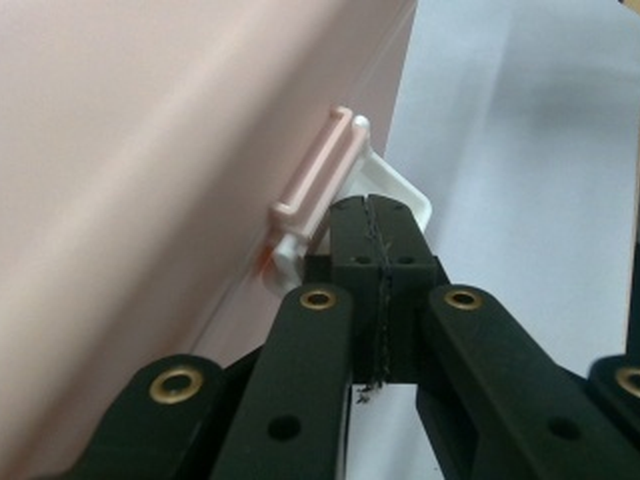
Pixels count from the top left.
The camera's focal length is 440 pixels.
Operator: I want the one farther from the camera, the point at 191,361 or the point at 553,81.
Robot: point at 553,81
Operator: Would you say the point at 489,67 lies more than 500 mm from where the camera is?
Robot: no
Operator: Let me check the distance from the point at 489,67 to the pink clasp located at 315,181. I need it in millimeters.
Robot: 259
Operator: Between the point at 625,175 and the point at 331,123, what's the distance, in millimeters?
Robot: 237
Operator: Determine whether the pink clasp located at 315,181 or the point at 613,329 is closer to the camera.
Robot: pink clasp located at 315,181
